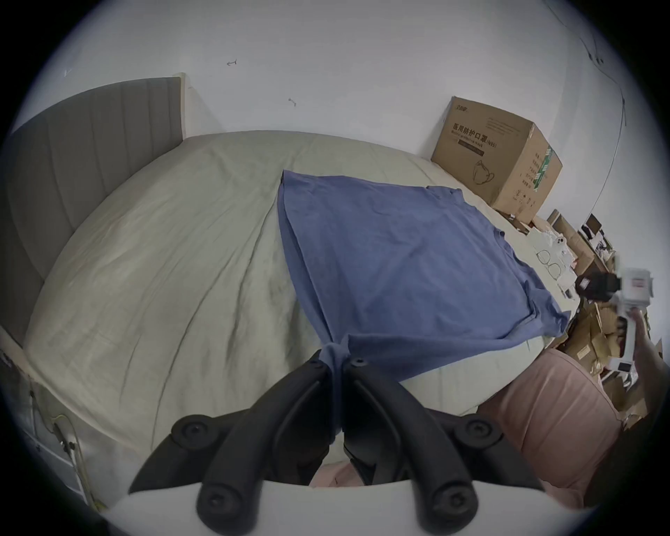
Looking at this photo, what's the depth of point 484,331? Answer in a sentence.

Measured from the camera, point 484,331 is 22.6 centimeters away.

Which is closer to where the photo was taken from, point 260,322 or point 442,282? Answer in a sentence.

Between point 260,322 and point 442,282, the one closer to the camera is point 260,322.

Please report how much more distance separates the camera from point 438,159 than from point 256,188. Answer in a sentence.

How much farther point 438,159 is than point 256,188 from the camera: 68.9 centimeters.

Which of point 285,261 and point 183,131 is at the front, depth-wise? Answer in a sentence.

Measured from the camera, the closer of point 285,261 and point 183,131 is point 285,261.

